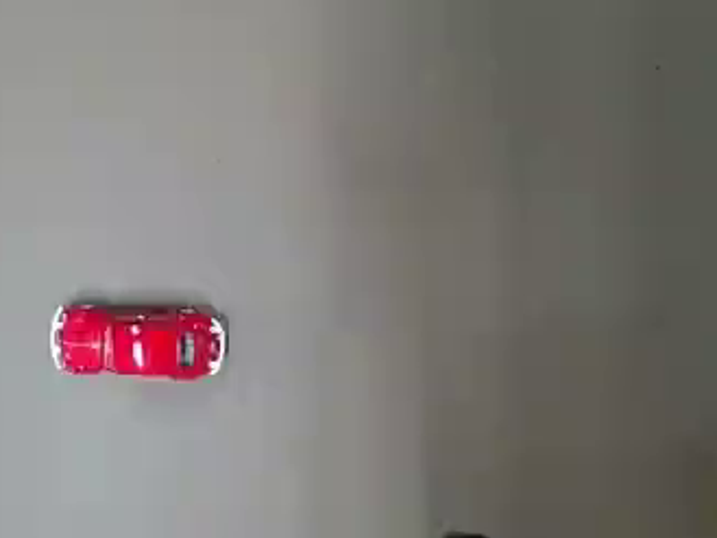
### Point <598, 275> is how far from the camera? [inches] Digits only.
24

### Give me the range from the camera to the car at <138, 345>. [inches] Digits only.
21

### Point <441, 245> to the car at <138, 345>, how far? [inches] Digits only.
8

